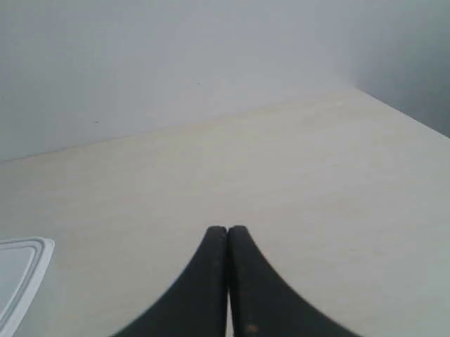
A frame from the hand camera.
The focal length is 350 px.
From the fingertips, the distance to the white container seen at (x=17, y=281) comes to 0.331 m.
